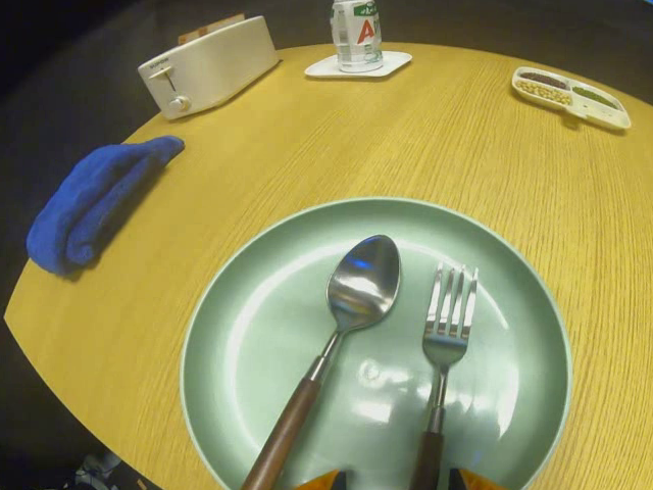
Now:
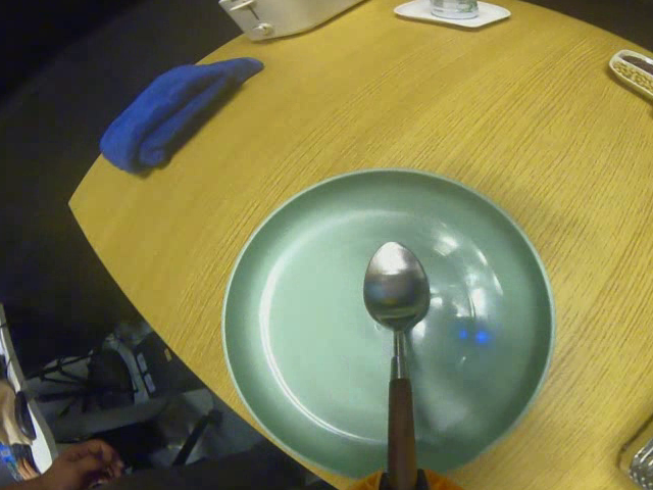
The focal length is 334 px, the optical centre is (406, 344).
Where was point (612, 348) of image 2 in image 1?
[625, 346]
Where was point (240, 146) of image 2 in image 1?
[173, 231]
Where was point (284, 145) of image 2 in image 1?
[220, 222]
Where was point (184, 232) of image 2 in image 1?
[128, 332]
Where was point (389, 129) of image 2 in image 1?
[328, 188]
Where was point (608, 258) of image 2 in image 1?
[585, 263]
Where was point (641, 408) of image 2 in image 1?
out of view
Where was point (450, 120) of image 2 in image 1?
[387, 169]
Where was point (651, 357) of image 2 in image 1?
out of view
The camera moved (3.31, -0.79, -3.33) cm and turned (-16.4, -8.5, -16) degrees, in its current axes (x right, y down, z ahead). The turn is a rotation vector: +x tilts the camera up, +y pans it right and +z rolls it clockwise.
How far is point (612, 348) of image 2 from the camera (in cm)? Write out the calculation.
In image 1: (625, 346)
Lens distortion: too large to triangulate
Depth by eye ≈ 20.0 cm
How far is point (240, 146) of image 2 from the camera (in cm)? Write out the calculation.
In image 1: (173, 231)
Lens distortion: too large to triangulate
Depth by eye ≈ 23.8 cm
